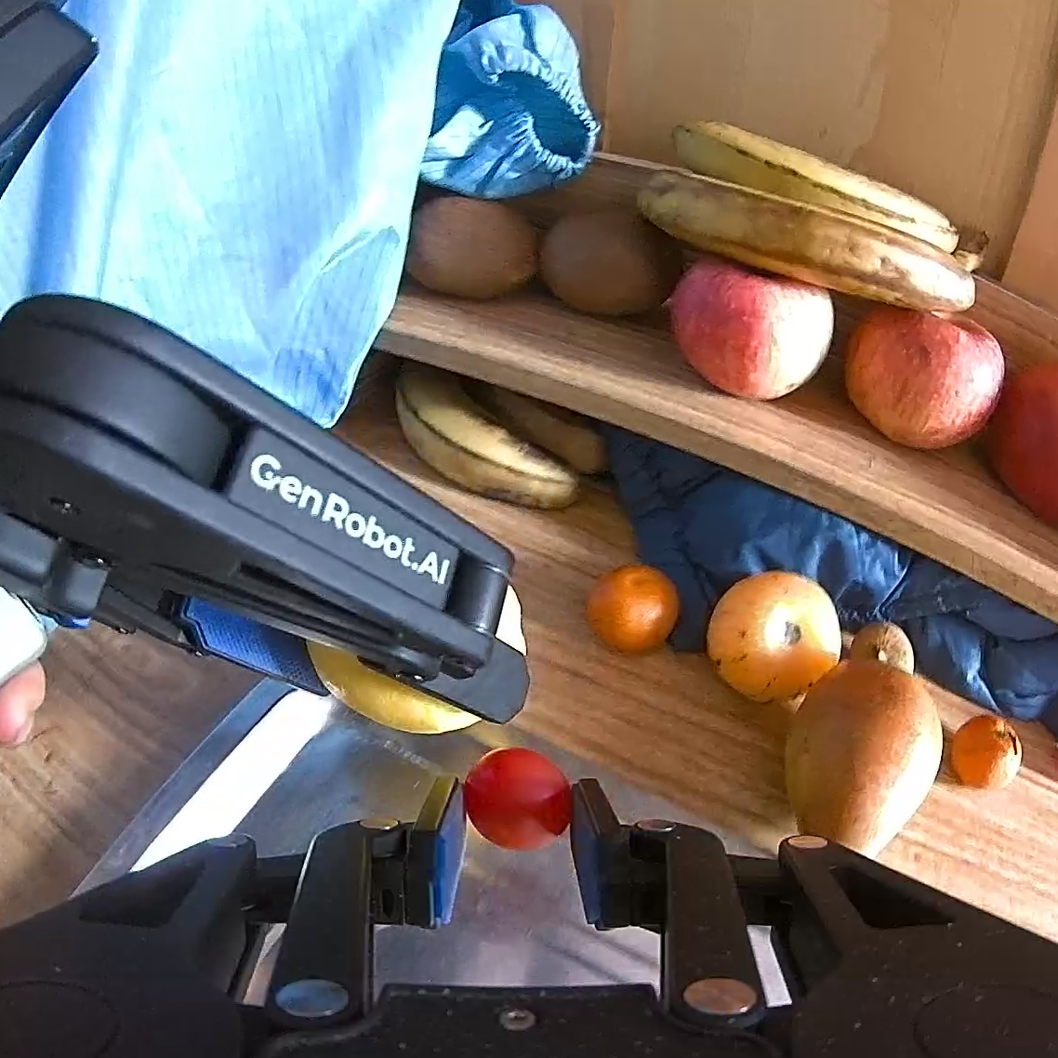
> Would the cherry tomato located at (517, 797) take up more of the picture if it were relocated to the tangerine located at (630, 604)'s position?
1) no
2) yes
1
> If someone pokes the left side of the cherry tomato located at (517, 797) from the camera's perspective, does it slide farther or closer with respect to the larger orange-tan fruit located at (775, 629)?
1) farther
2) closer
2
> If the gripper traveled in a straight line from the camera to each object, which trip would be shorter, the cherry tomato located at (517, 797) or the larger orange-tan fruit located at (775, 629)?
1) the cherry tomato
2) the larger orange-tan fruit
1
